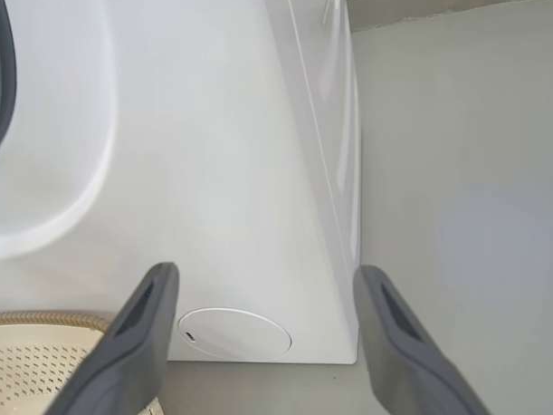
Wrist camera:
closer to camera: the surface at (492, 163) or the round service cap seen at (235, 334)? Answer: The round service cap seen at (235, 334)
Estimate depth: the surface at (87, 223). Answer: 30.8 cm
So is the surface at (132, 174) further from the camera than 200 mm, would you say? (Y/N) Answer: Y
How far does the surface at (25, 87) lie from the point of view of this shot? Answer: 25.5 cm
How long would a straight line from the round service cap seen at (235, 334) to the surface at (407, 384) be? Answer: 34.2 cm
